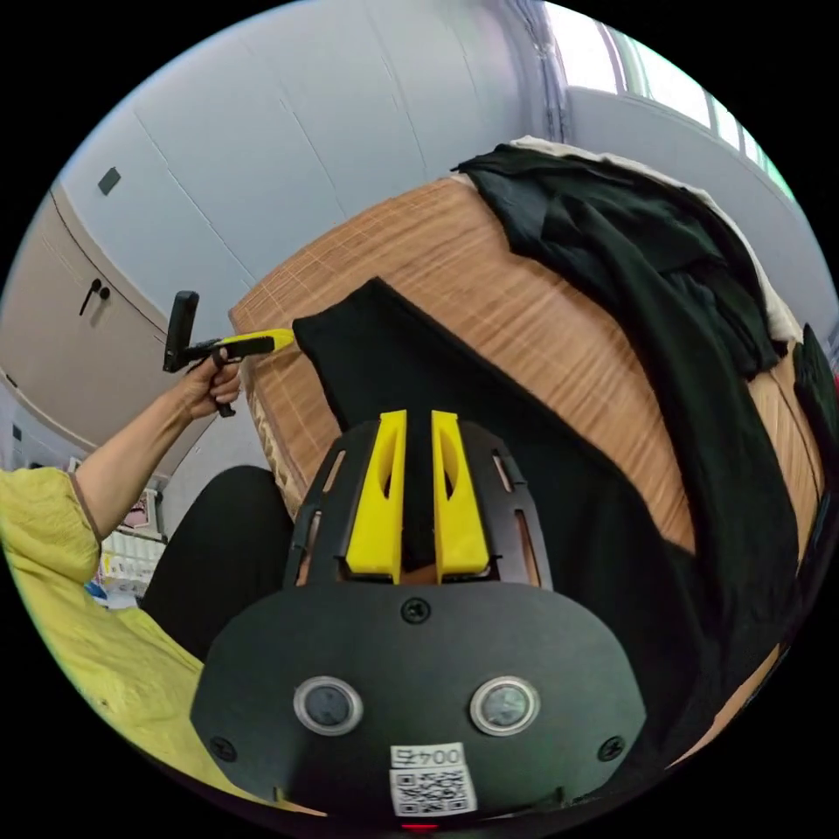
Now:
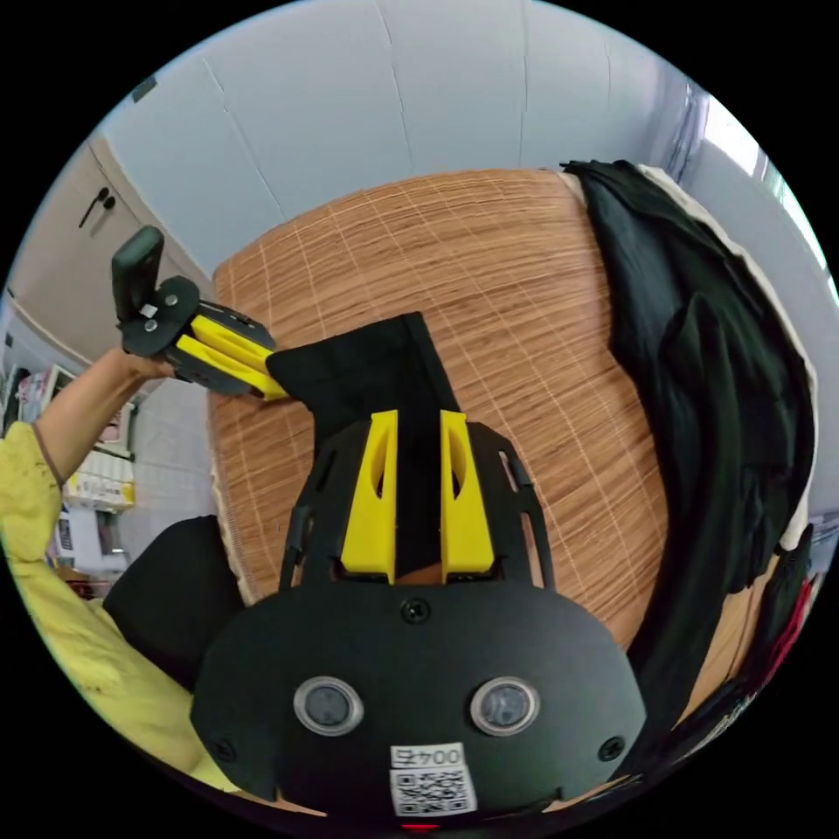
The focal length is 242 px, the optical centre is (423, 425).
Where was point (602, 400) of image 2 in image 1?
[516, 274]
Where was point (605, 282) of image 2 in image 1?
[498, 223]
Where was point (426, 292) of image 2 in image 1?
[384, 268]
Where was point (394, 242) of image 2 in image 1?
[355, 254]
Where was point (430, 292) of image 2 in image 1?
[386, 268]
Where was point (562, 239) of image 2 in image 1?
[463, 214]
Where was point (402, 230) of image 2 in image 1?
[357, 246]
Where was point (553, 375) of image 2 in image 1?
[476, 274]
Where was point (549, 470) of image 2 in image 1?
[494, 314]
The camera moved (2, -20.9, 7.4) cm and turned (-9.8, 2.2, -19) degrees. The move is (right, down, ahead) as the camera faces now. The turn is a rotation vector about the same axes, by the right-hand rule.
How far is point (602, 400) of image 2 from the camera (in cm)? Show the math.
Match in image 1: (516, 274)
Lens distortion: too large to triangulate
Depth ≈ 22.6 cm
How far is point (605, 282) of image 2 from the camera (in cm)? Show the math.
Match in image 1: (498, 223)
Lens distortion: too large to triangulate
Depth ≈ 27.0 cm
